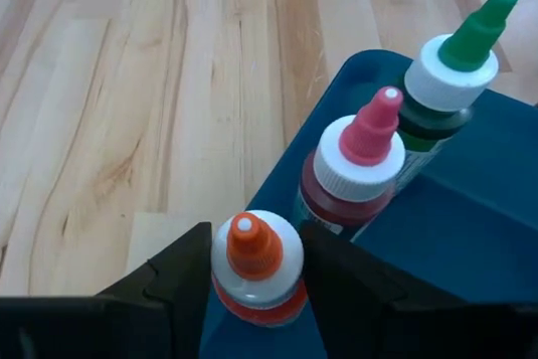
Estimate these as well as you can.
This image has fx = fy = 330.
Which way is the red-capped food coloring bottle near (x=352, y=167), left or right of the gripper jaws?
right
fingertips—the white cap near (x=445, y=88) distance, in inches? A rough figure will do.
3
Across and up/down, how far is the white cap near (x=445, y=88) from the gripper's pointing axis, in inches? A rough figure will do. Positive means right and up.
3, 2
